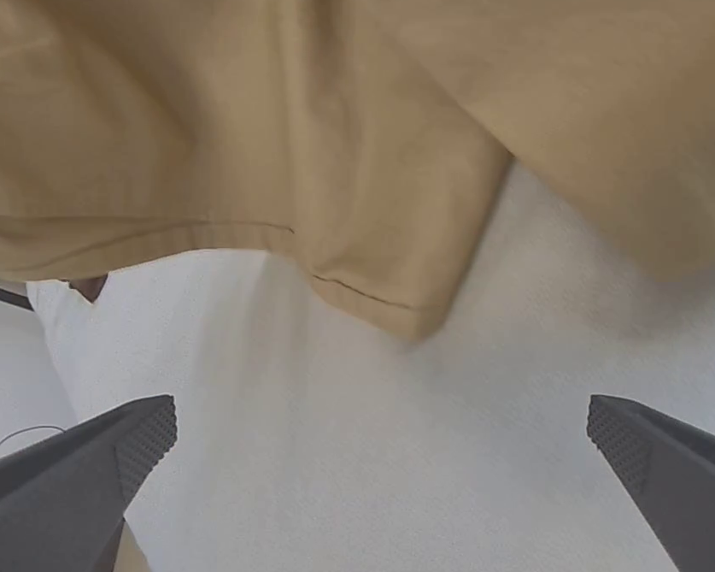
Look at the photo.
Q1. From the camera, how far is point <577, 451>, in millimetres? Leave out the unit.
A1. 126

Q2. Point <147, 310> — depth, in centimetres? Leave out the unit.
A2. 33.9

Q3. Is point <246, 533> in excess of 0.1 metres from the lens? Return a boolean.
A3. true

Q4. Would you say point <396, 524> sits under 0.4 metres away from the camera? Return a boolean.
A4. true

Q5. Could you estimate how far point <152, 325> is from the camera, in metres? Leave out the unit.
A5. 0.326

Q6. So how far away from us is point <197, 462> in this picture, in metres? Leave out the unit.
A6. 0.253

